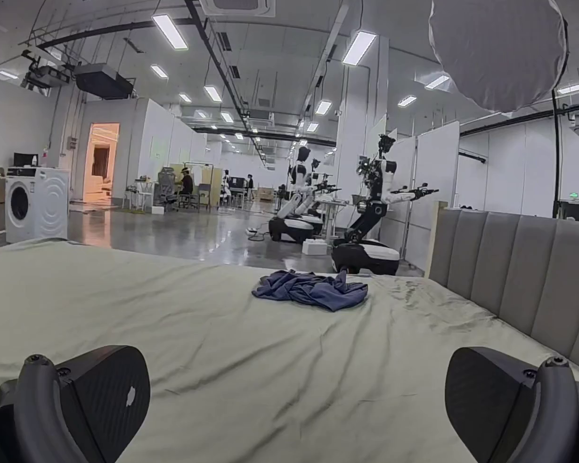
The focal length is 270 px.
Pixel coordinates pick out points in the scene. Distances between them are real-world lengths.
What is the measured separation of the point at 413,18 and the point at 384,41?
4.858 ft

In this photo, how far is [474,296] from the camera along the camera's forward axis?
83.2 centimetres

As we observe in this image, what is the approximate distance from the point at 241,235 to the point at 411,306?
3911mm

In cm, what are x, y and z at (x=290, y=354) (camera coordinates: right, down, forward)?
(0.2, 24.7, 50.2)

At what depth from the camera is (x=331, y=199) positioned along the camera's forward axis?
4049mm

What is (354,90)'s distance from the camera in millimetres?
5974

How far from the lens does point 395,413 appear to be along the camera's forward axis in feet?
1.12

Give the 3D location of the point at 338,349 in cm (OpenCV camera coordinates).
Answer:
(10.3, 25.4, 53.7)

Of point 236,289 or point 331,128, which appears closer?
point 236,289

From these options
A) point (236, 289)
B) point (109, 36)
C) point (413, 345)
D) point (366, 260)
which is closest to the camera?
point (413, 345)

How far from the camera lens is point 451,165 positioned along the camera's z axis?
245.6 cm

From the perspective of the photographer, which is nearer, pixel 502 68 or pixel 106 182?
pixel 502 68

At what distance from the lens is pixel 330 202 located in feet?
13.11

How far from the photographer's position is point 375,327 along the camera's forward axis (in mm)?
658

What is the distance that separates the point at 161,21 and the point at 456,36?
4392 millimetres

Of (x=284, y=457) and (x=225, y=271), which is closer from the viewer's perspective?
(x=284, y=457)

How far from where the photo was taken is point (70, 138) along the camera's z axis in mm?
5476

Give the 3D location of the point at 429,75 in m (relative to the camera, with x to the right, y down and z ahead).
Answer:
(3.873, -4.333, 5.949)

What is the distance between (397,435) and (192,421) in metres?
0.29

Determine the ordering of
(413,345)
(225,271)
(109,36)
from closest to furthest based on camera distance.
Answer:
(413,345)
(225,271)
(109,36)

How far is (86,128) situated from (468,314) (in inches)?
341.14

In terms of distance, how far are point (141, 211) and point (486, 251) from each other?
6647 millimetres

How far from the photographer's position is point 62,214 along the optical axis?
7.679 feet
